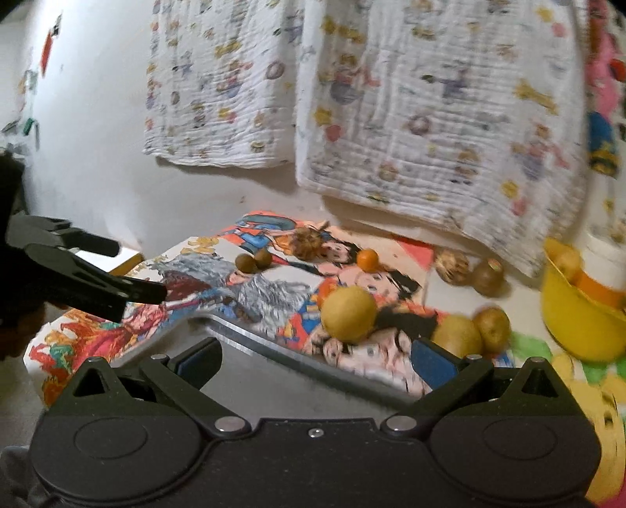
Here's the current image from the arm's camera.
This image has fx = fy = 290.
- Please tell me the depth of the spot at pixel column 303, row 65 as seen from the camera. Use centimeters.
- 36.9 centimeters
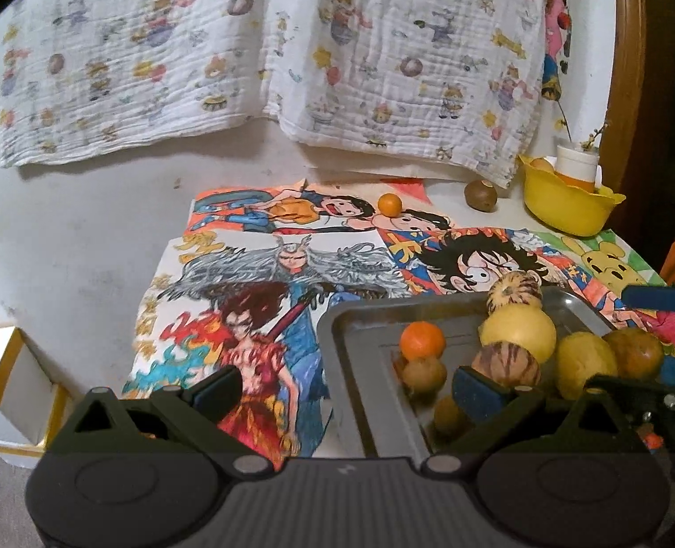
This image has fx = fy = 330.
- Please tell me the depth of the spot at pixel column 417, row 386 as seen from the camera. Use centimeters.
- 20.2 centimeters
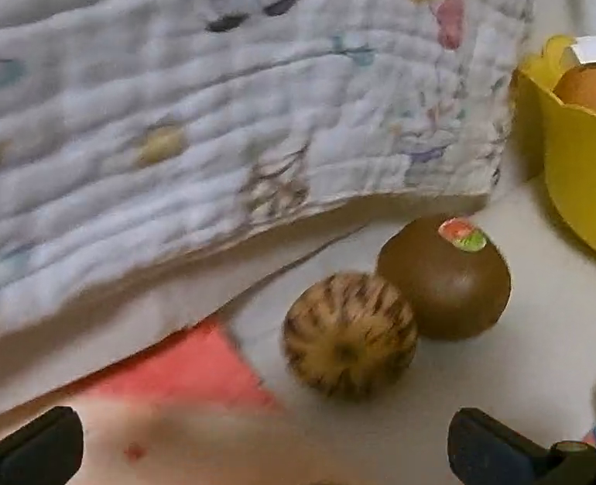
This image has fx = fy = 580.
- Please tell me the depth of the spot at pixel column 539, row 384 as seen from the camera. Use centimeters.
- 23.1 centimeters
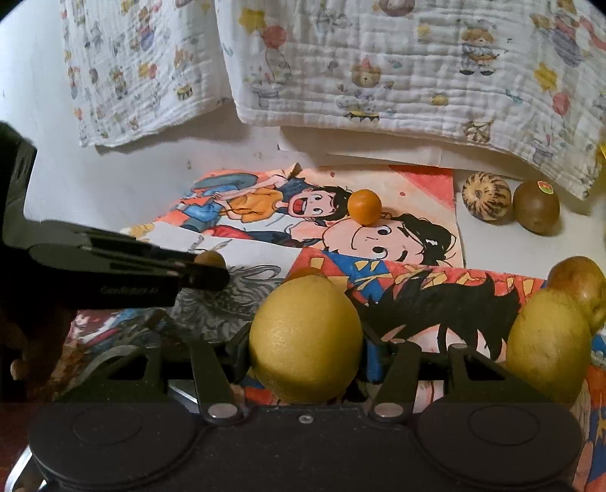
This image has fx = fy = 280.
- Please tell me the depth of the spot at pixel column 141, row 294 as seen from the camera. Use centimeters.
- 12.2 centimeters
